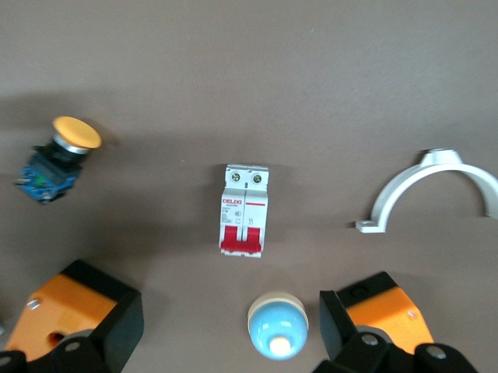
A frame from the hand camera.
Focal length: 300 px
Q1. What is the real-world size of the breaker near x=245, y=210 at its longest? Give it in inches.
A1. ~3.0in

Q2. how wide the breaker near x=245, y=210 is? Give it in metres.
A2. ~0.037m

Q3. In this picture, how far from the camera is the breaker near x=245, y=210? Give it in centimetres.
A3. ~23.8cm

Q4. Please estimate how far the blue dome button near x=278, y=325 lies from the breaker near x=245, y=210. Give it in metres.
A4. ~0.129m

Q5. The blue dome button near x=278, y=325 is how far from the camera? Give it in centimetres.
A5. ~28.9cm

